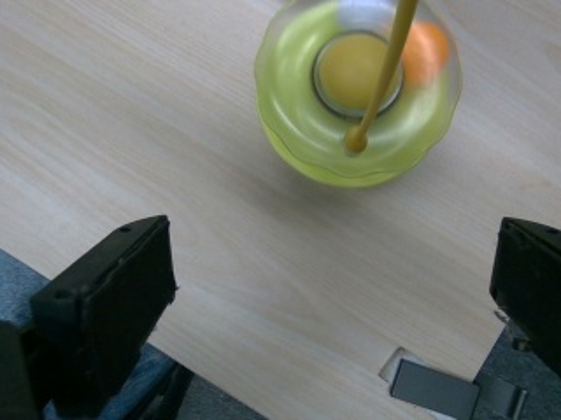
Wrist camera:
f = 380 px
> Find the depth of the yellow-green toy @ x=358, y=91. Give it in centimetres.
about 14.8 centimetres
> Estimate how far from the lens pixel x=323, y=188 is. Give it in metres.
about 0.207 metres
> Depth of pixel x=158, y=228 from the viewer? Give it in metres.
about 0.089 metres
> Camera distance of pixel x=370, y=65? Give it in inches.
about 5.8 inches
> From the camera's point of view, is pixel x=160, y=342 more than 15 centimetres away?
yes
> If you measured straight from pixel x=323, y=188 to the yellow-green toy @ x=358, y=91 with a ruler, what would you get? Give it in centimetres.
about 6.9 centimetres
